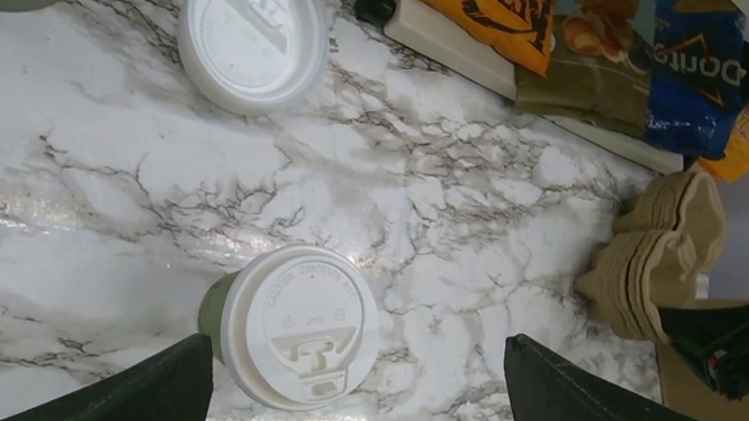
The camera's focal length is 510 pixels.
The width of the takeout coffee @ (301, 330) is 0.085 m.
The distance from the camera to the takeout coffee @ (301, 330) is 0.264 m.
